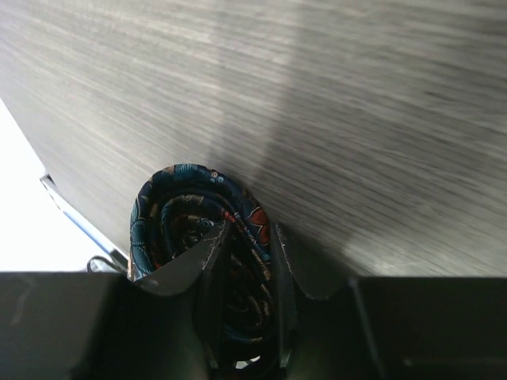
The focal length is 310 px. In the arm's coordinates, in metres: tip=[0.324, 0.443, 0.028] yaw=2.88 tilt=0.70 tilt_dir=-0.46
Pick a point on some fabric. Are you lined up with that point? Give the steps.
Fabric: pixel (185, 197)
Spot straight below the gripper: (248, 227)
Gap right in the picture ≈ -0.030 m
Gap up in the picture ≈ 0.011 m
Picture right, in the arm's axes = (cos(yaw), sin(yaw)) = (cos(2.88), sin(2.88)) = (-0.966, 0.259)
Picture up, in the arm's axes = (-sin(yaw), cos(yaw)) = (-0.259, -0.966)
Move = gap right · picture right + gap up · picture up = -0.030 · (-0.966, 0.259) + 0.011 · (-0.259, -0.966) = (0.026, -0.018) m
Target = tip + move = (0.324, 0.443) + (0.026, -0.018) = (0.350, 0.425) m
Distance to move = √(0.026² + (-0.018)²) = 0.032 m
Lined up (within 0.02 m)? 0.032 ≥ 0.02, so no
